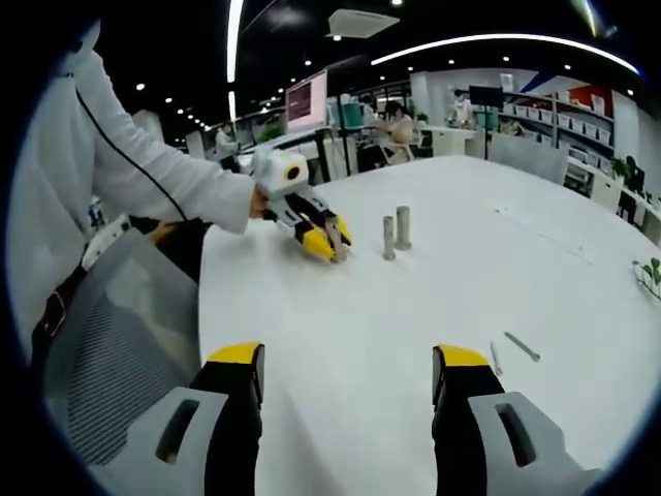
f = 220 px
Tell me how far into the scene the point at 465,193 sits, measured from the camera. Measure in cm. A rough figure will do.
48 centimeters
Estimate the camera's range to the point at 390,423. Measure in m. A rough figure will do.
0.13 meters
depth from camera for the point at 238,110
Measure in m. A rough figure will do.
4.27 meters
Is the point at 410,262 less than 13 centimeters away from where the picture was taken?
No
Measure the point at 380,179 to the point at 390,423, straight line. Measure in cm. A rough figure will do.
63 centimeters
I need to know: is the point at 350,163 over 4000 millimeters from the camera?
No
